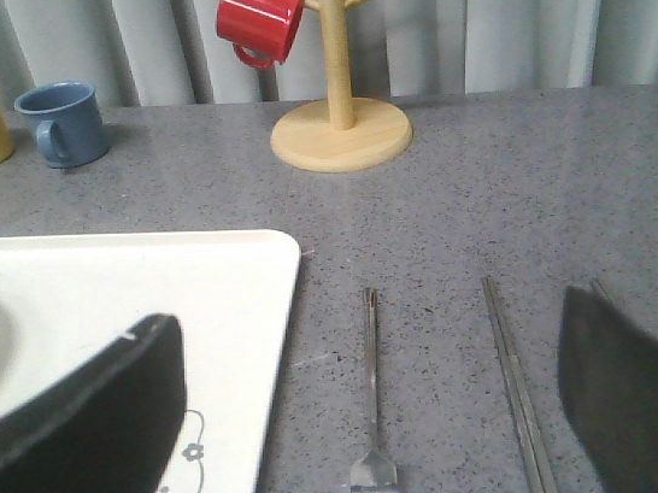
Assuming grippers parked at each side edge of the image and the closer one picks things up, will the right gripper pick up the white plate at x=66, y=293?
no
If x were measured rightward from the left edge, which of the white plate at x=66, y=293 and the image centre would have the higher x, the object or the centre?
the centre
